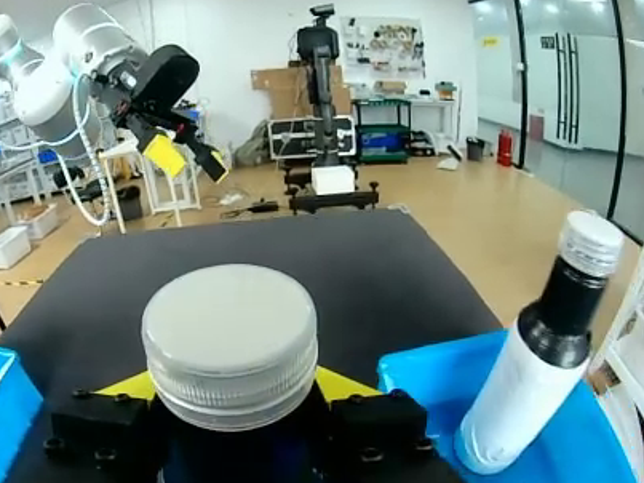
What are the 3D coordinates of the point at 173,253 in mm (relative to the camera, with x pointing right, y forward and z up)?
(-253, 541, -20)

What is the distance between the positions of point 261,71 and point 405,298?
3763 mm

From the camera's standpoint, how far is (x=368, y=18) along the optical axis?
362.7 centimetres

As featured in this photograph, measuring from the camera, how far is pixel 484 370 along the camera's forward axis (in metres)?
0.265

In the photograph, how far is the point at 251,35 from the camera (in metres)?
3.510

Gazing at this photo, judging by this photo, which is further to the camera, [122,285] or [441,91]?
[441,91]

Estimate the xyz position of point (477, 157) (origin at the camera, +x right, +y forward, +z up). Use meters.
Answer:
(1.994, 3.872, 1.036)

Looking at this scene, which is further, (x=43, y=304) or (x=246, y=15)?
(x=246, y=15)

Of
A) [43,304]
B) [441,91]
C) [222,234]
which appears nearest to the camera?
[43,304]

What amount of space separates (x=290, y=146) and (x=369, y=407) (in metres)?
3.524

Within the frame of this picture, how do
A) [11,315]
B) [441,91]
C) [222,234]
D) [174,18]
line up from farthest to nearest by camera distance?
[441,91] > [174,18] > [11,315] > [222,234]

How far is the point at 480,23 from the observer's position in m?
3.649

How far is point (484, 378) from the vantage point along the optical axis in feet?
0.884

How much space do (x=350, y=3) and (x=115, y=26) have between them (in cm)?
421.8

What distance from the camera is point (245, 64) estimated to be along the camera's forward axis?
11.975 ft

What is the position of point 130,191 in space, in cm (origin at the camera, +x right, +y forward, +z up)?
(-158.6, 248.7, 43.8)

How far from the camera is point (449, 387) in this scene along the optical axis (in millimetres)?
267

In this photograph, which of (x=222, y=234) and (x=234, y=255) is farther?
(x=222, y=234)

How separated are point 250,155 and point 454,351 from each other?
153.99 inches

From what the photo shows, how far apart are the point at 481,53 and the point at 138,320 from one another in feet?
16.813

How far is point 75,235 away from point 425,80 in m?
4.476

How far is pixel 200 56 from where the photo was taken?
3488mm

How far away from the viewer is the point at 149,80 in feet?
1.003
